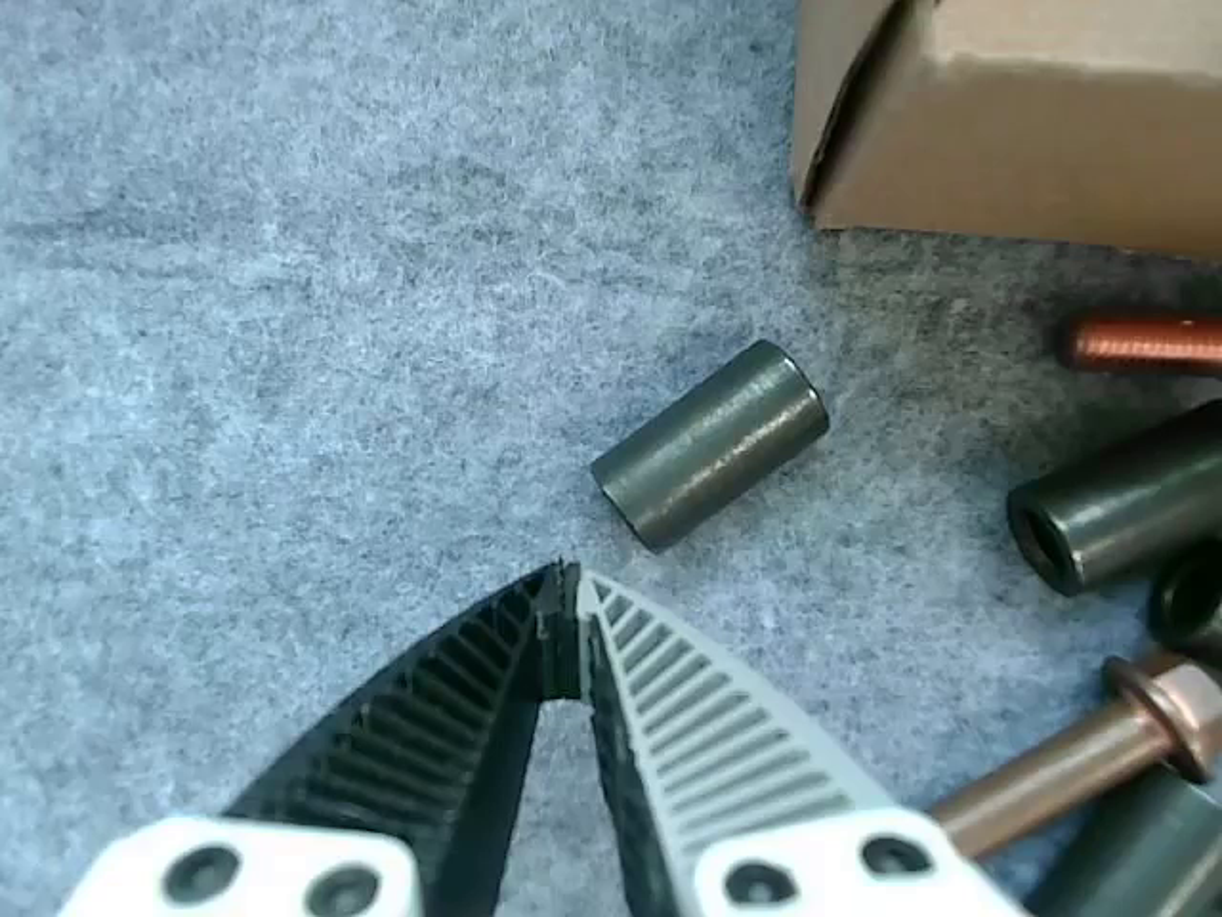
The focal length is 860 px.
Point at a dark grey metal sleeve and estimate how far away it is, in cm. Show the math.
Pixel: (711, 469)
Edge pixels: (620, 513), (804, 376)
Span in the image = sqrt((804 - 620)**2 + (513 - 376)**2) = 229 px
True span ~ 3.3 cm
Depth = focal length * true span / span in the image = 860 * 3.3 / 229 = 12.4 cm
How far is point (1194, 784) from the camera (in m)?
0.118
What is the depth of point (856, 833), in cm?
7.5
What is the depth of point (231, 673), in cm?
14.0
